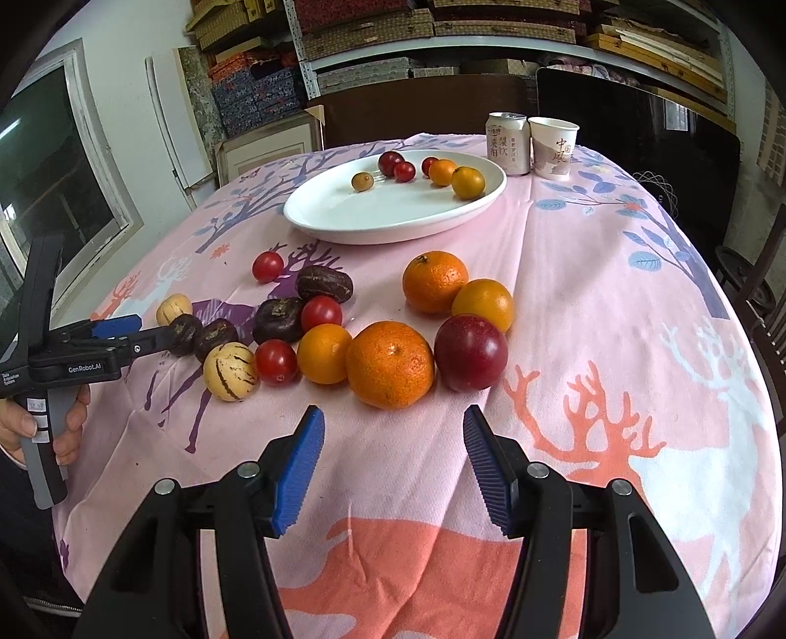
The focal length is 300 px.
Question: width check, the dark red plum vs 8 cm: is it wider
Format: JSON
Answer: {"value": false}

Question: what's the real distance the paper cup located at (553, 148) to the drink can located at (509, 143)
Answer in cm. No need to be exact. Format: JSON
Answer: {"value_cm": 6}

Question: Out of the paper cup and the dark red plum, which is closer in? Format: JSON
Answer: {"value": "dark red plum"}

